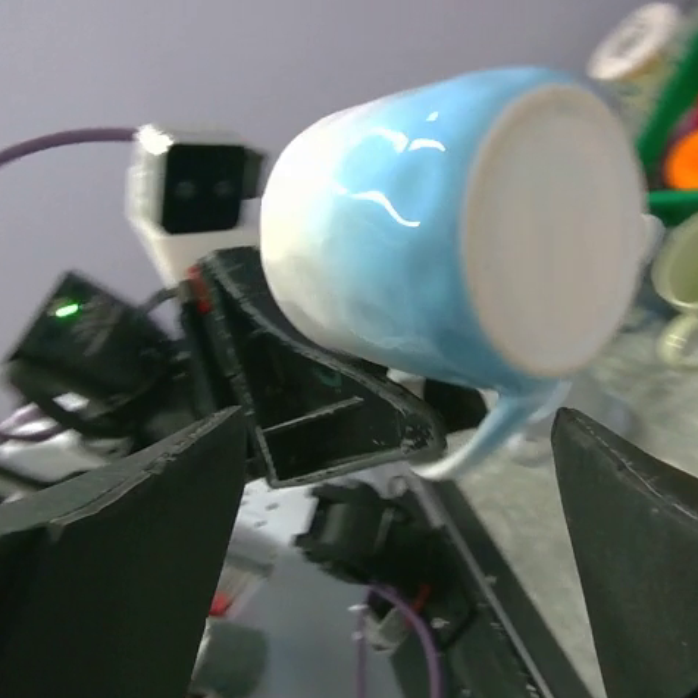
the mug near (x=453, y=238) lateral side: Right
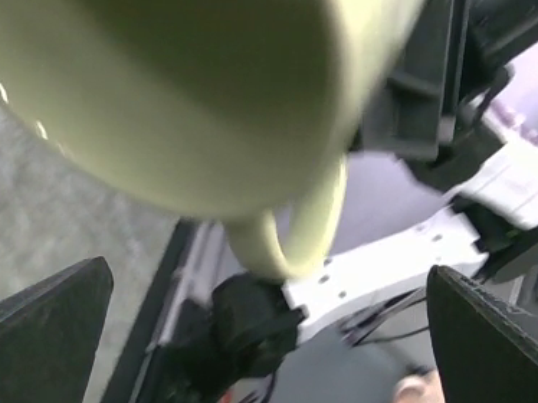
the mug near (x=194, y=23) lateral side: Left
